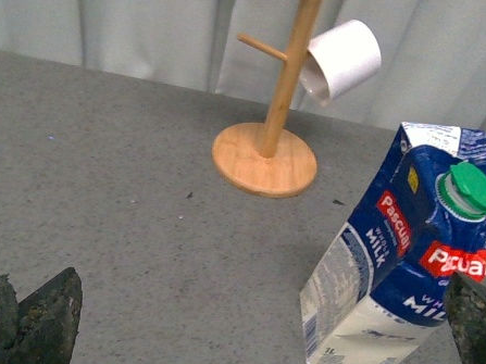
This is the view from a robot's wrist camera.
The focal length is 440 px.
1. If the gripper moves 0.7 m in the direction it points, is it still short of the cup located at (344, 55), or not?
Nope.
2. Should the jaws be shifted right to match up with the cup located at (344, 55)?
Yep.
